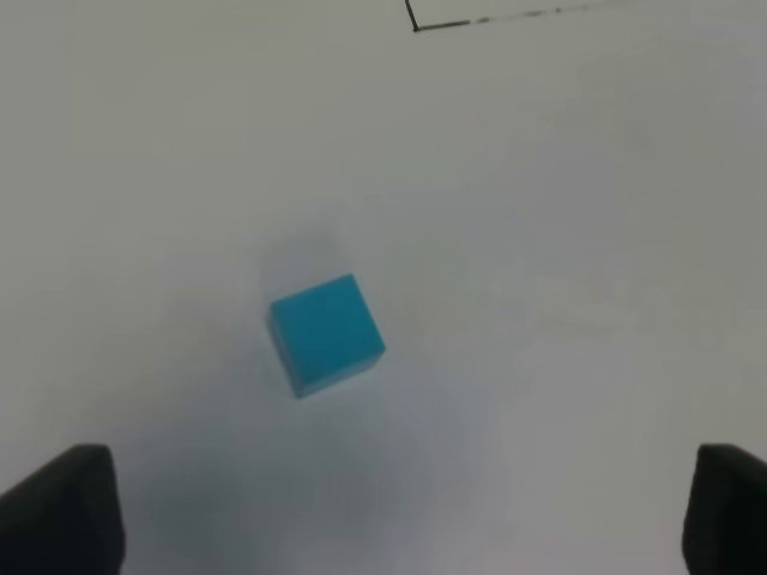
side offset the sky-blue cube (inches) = 1.2 left
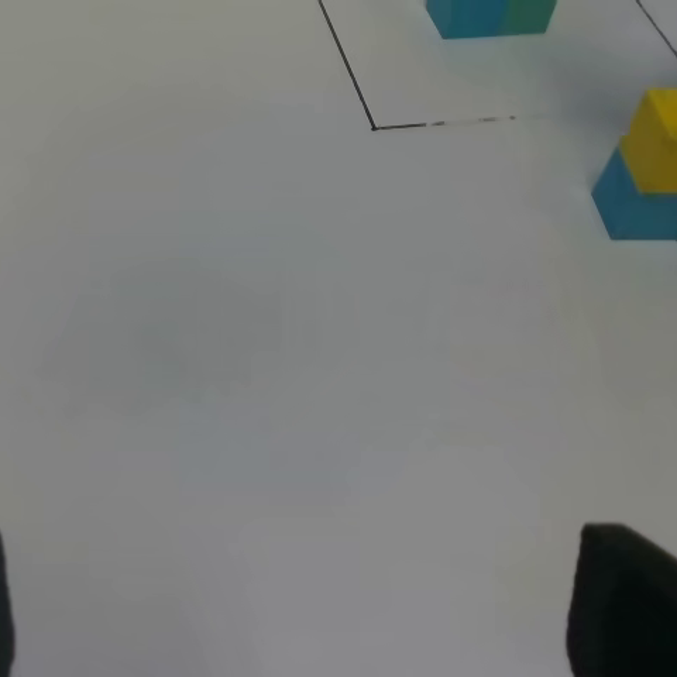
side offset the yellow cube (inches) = 8.0 right
